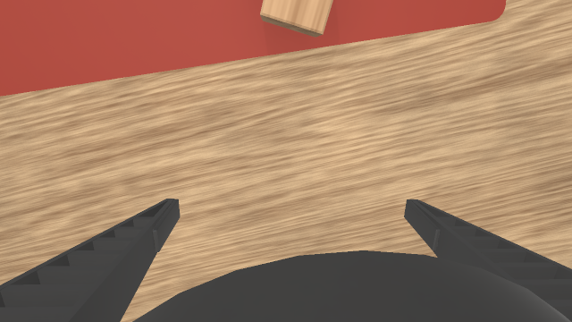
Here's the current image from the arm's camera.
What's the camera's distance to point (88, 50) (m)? The camera is 0.205 metres from point (88, 50).
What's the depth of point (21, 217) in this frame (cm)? Roughly 24.6 centimetres.
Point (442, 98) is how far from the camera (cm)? About 22.4 centimetres.
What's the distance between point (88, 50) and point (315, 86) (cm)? Estimated: 15.6 centimetres.
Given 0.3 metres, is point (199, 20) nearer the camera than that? Yes.
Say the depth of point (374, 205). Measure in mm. It's 252 millimetres away.
